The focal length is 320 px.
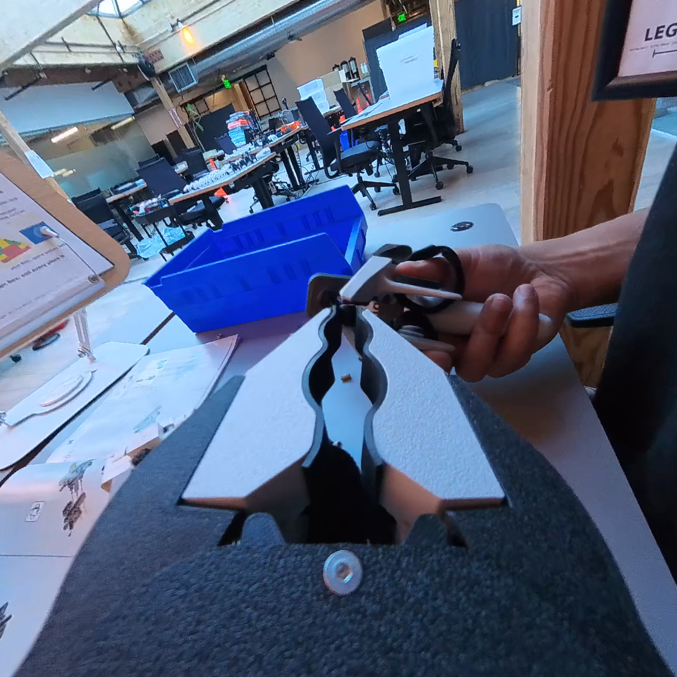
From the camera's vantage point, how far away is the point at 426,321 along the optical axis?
219mm

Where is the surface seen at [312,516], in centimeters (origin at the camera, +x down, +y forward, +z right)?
(11.7, 20.8, -1.7)

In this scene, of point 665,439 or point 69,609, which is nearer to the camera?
point 69,609

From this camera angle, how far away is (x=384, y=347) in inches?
4.28

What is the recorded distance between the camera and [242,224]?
23.66 inches

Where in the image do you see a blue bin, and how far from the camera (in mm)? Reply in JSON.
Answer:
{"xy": [255, 266], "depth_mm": 421}

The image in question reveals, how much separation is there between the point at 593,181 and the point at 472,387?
2.016 feet

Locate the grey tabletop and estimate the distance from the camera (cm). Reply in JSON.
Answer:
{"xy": [547, 421], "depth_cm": 22.4}

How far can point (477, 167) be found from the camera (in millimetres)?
3184

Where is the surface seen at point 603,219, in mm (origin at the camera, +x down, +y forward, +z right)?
(-240, 653, 540)

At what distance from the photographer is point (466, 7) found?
499.9 centimetres

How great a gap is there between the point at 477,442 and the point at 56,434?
0.537 m

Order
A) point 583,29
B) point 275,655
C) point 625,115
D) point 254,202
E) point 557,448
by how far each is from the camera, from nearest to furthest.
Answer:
point 275,655
point 557,448
point 583,29
point 625,115
point 254,202

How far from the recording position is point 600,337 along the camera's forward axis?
794 millimetres

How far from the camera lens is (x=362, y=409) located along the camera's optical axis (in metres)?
0.288

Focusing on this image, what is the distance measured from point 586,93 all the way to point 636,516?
26.79 inches

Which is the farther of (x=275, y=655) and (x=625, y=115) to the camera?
(x=625, y=115)

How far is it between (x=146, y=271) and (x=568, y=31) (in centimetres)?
451.4

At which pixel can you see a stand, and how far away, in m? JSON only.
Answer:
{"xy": [111, 242], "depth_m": 0.489}

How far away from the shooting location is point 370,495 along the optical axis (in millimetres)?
218
